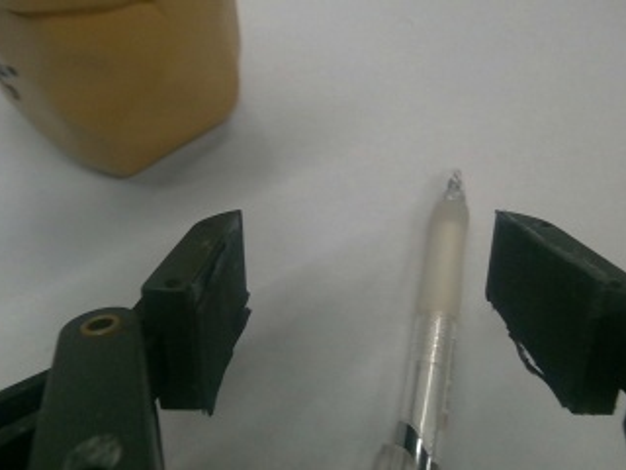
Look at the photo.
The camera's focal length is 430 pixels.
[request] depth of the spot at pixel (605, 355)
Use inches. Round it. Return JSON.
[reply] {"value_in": 3}
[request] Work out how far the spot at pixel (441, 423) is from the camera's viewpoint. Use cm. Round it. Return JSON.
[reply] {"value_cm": 11}
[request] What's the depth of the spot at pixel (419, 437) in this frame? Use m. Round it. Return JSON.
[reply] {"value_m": 0.11}
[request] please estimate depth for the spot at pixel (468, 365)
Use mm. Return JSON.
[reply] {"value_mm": 119}
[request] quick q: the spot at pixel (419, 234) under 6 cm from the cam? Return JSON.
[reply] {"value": false}
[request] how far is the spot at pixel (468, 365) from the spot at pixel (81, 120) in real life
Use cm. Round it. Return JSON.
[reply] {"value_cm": 12}
